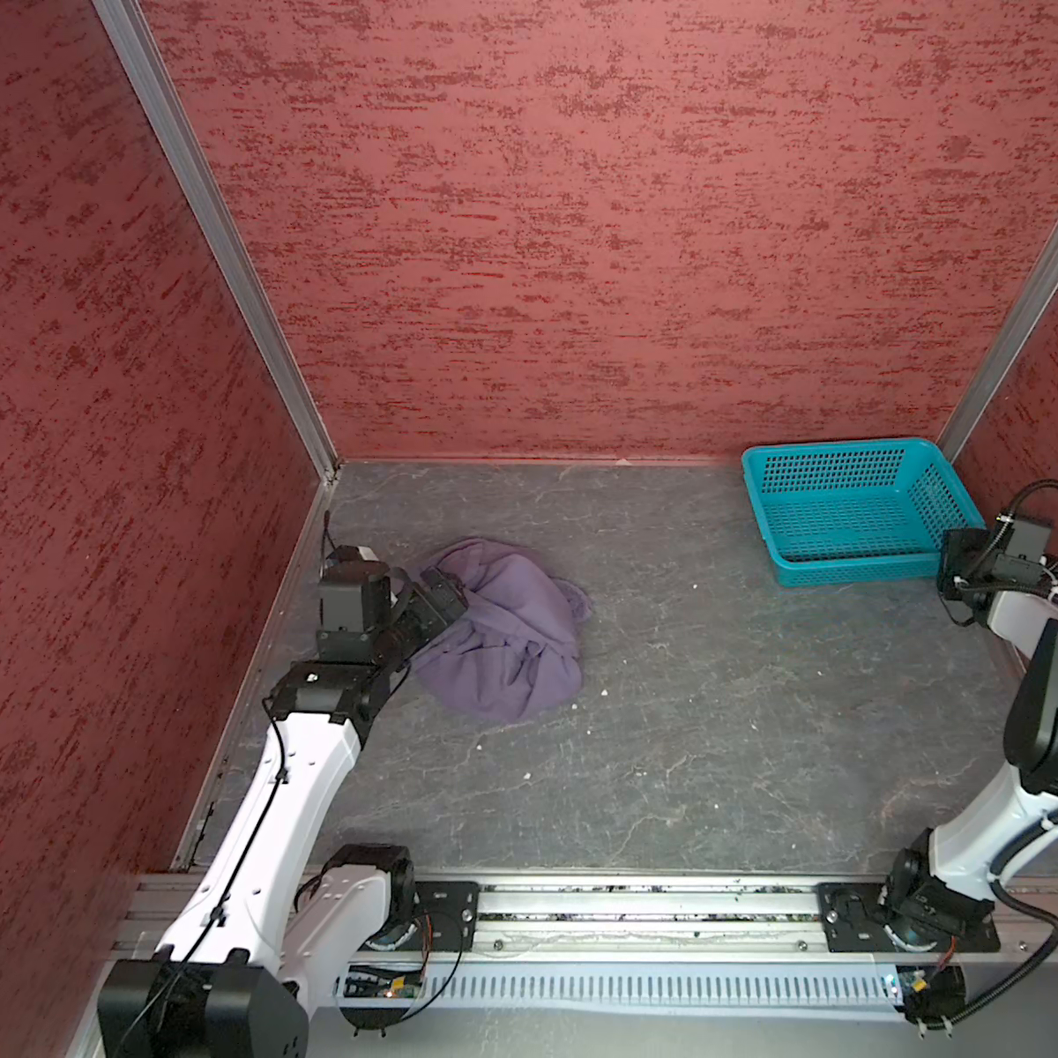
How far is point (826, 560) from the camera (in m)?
0.971
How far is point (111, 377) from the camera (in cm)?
72.5
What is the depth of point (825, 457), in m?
1.130
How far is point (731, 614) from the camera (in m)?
1.030
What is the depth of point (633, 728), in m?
0.909
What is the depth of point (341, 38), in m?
0.736
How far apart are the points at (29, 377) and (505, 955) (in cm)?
78.6
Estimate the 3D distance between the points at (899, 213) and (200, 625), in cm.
113.5
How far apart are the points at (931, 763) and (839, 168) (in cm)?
81.3
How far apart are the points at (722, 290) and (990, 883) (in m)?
0.818
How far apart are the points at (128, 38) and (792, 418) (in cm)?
106.1
